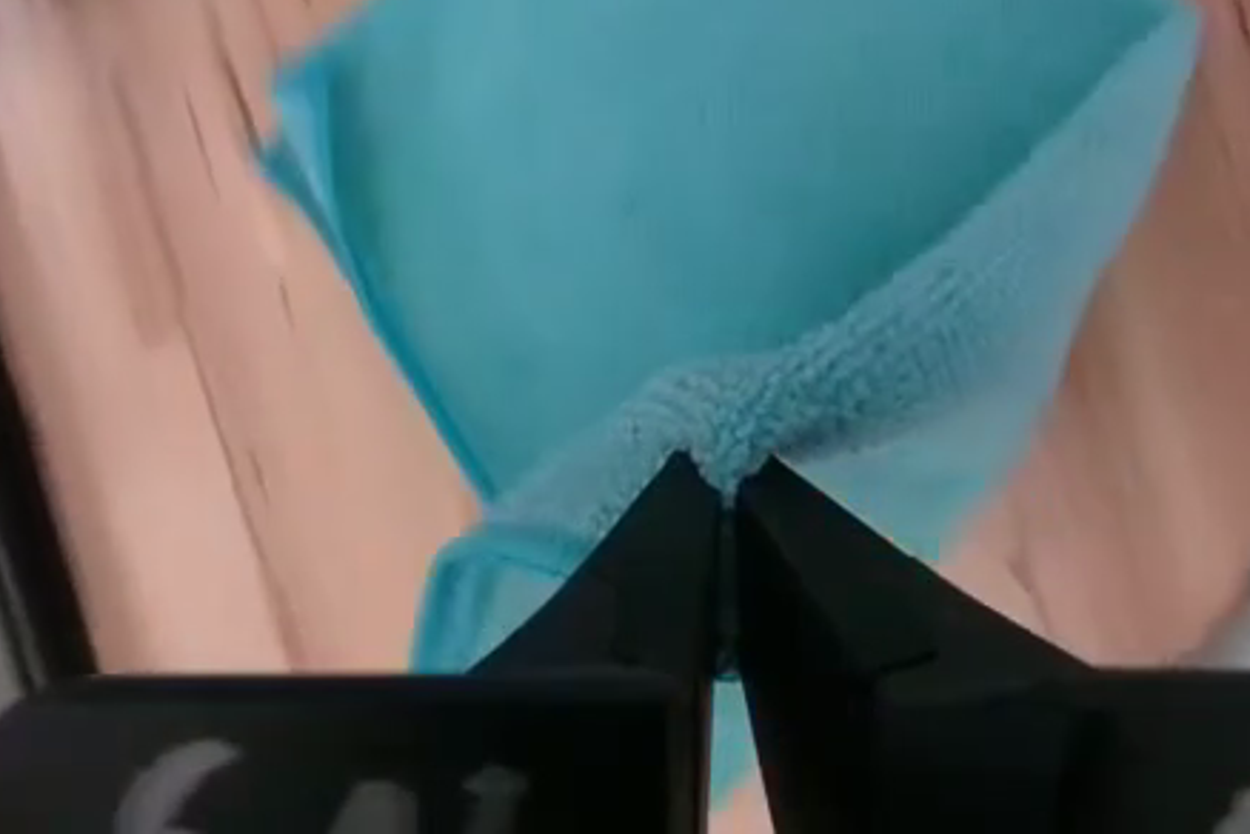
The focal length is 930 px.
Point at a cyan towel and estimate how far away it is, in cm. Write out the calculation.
Position in the image: (712, 161)
Opposite edges: (348, 275), (1186, 75)
Apparent size = √((1186 - 348)² + (275 - 75)²) = 862 px
Real size ≈ 20.9 cm
Depth = focal length · real size / apparent size = 930 · 20.9 / 862 = 22.5 cm
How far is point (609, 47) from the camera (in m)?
0.225
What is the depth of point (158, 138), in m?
0.293
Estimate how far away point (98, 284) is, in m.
0.313
